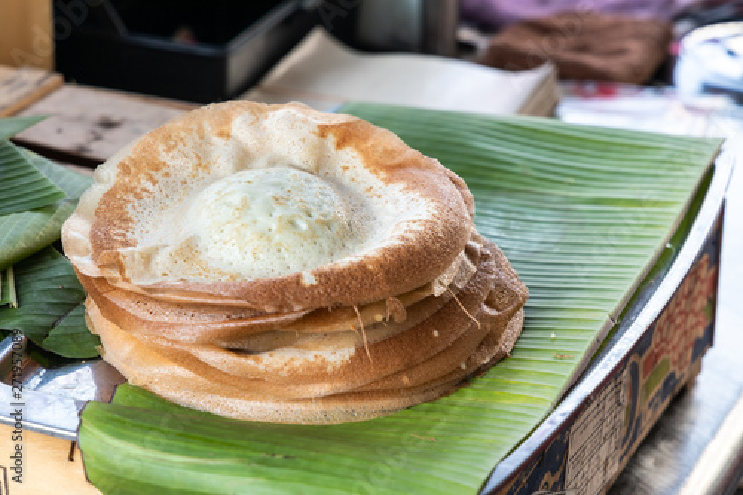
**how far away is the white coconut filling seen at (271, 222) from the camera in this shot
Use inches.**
22.6 in.

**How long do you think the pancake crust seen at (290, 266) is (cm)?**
19.1 cm.

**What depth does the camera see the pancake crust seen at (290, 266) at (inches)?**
22.1 in.

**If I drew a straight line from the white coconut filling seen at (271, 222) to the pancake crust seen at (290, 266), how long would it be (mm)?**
23 mm.

